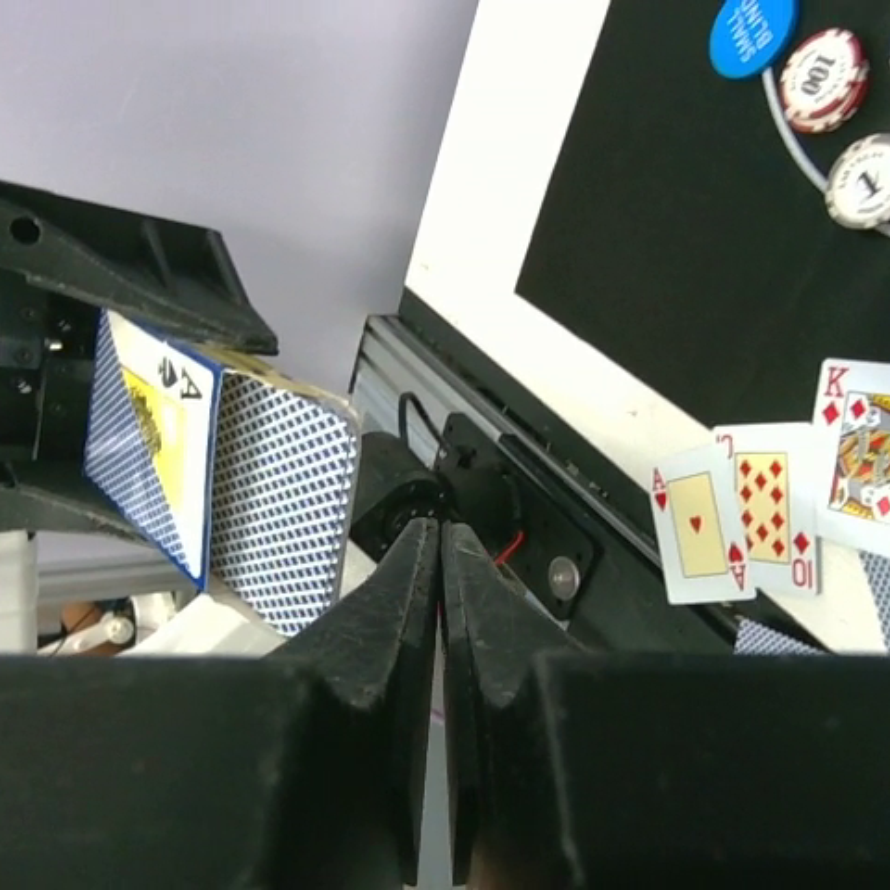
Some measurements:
### Tell me the x, y, z offset in inches from the gripper's fingertips to the playing card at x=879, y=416, along camera axes x right, y down, z forward.
(7.9, -1.2, 7.3)

### Please determine the vector pointing from the gripper's fingertips to the blue disc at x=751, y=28, with components in inches along the camera axes (x right, y down, z forward).
(6.4, -9.4, 9.3)

